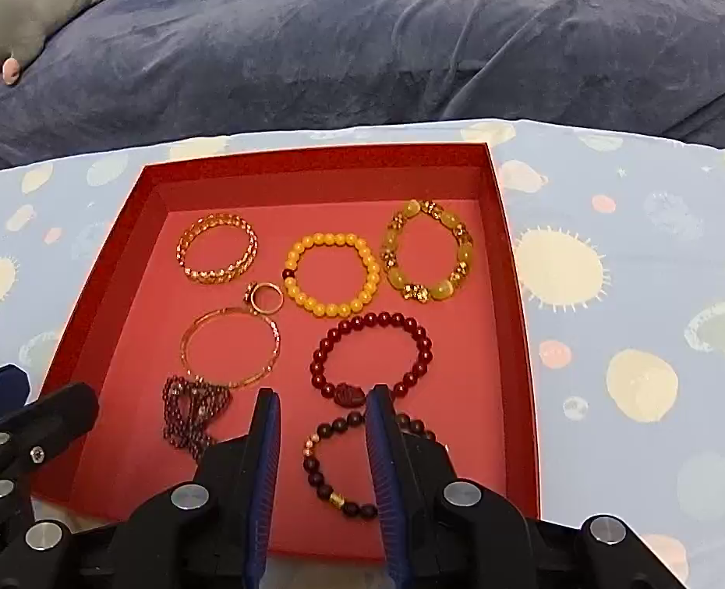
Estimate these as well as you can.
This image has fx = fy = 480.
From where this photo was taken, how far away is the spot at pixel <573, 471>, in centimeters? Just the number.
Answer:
21.6
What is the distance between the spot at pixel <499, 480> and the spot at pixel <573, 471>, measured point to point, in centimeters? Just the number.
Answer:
4.0
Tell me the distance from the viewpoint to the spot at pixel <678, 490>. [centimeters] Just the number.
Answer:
19.9
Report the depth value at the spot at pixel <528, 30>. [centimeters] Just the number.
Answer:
66.5
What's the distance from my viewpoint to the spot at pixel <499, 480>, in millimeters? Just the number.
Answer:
217
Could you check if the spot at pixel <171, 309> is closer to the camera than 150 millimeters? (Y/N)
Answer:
N.
